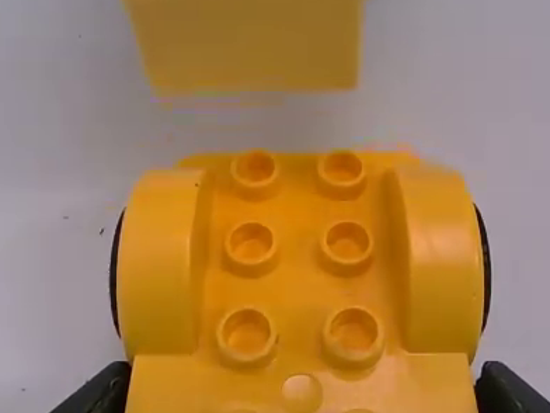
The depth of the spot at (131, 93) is 0.141 m.
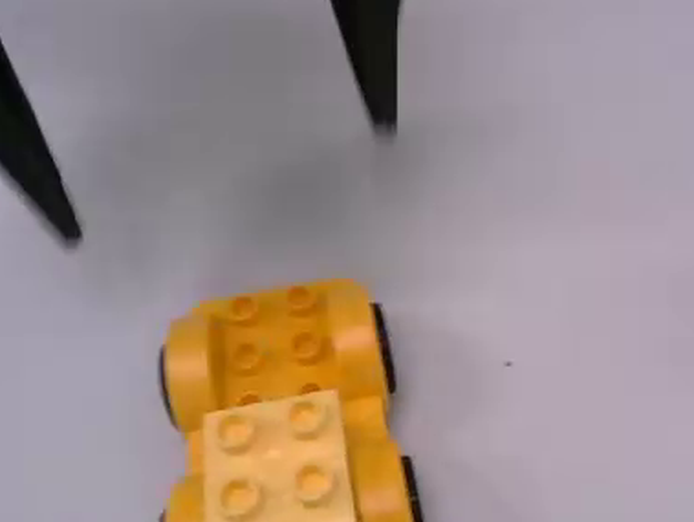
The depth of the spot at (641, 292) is 0.221 m.
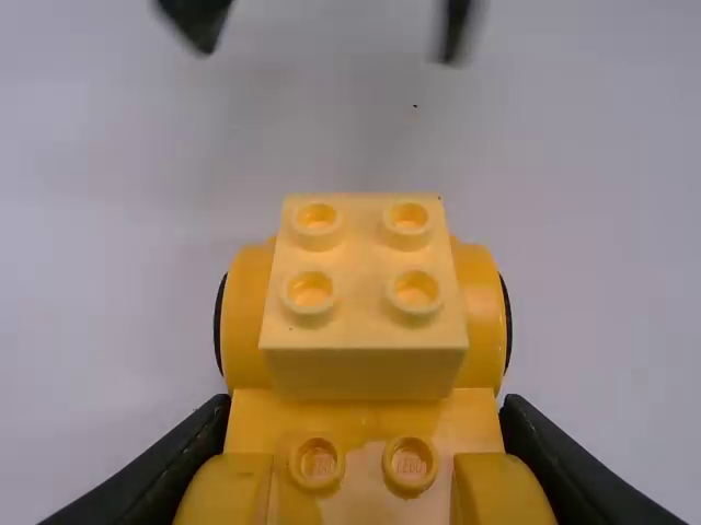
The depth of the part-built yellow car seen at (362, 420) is 0.079 m.
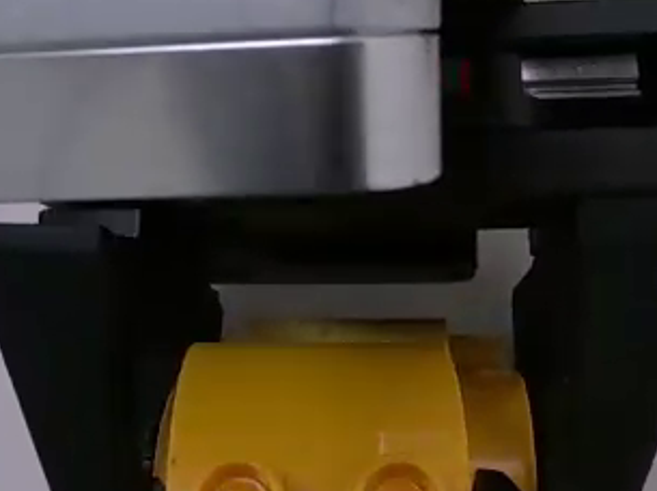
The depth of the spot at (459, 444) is 0.096 m.
